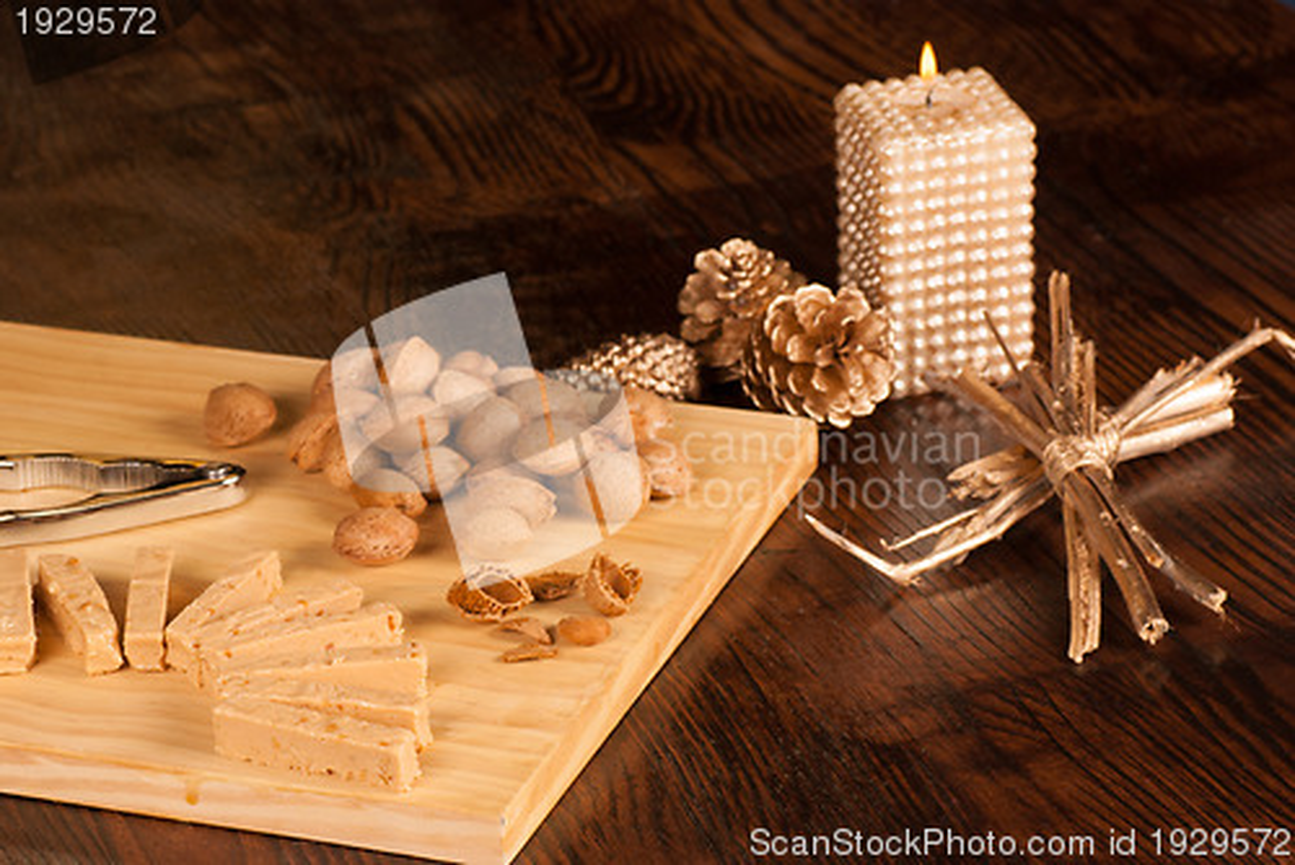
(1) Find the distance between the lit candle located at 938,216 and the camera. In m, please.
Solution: 1.124 meters
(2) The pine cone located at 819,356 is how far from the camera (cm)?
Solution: 110.6 centimeters
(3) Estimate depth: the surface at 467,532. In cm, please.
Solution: 104.7 centimeters
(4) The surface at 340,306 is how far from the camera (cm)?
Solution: 125.4 centimeters
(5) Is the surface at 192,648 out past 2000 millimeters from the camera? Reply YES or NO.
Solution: NO
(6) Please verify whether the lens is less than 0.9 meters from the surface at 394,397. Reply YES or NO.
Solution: NO
